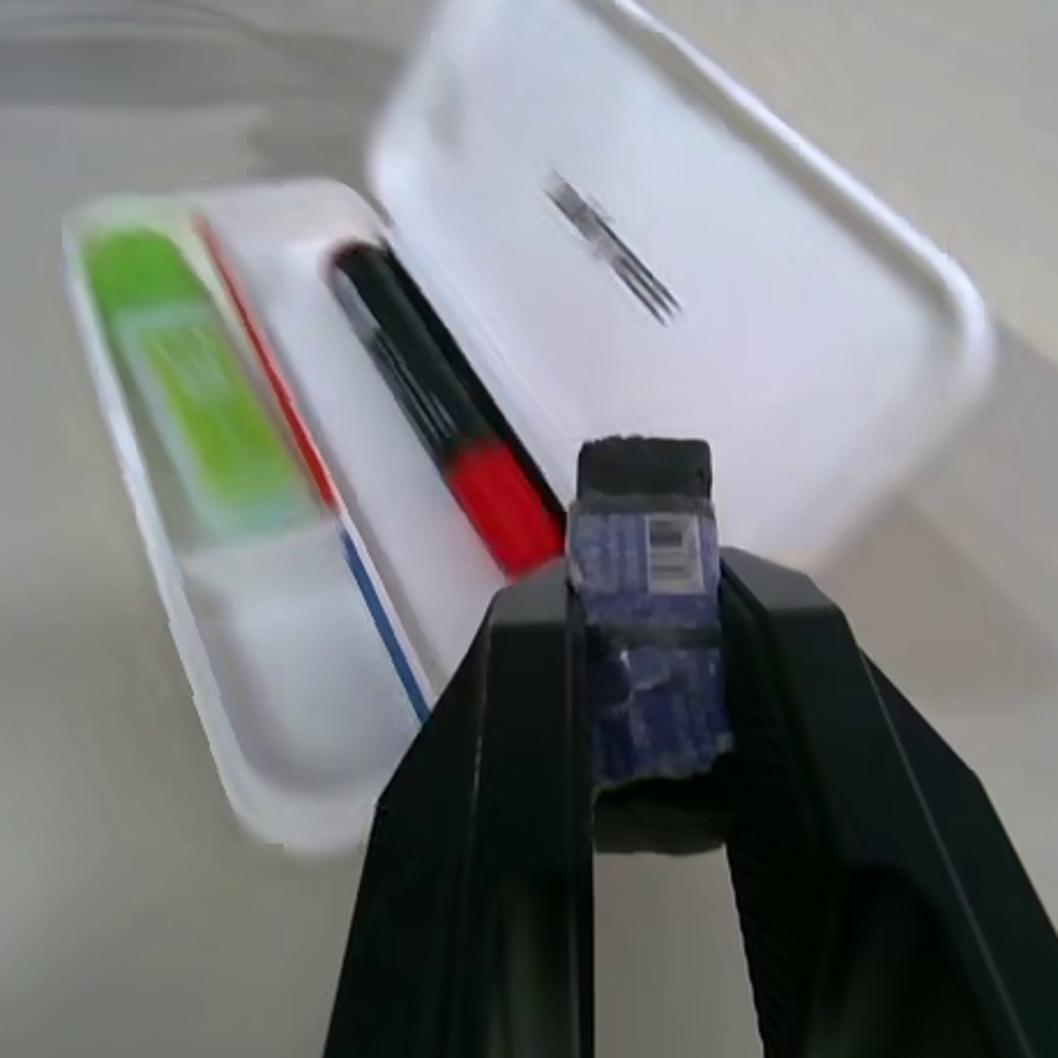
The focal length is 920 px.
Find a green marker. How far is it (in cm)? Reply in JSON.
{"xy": [243, 482], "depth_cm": 21.4}
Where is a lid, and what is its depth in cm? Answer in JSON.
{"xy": [648, 263], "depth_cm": 21.9}
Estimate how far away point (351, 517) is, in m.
0.23
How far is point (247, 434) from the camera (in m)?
0.22
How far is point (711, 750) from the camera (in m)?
0.08
